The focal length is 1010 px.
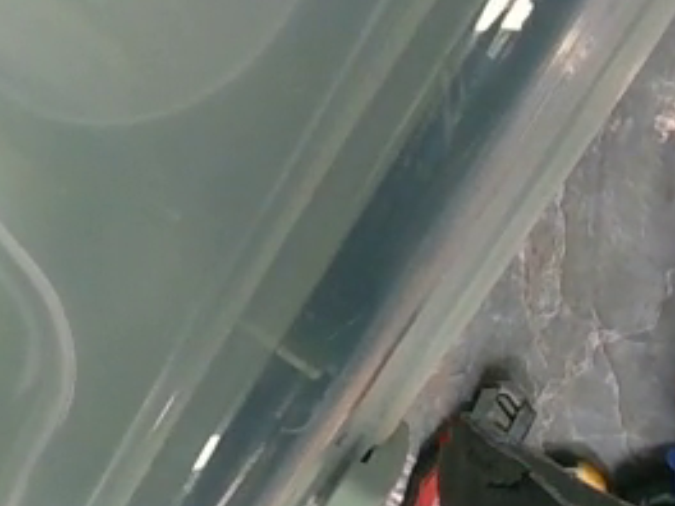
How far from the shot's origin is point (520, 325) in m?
0.34

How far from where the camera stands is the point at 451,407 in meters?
0.35

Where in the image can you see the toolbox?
(39, 90)

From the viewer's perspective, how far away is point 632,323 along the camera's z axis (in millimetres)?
336

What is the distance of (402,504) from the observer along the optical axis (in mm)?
356

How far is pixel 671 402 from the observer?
13.26 inches

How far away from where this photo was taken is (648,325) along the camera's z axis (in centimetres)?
33.4

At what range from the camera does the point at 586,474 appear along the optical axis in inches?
13.30

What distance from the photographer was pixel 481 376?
349 mm
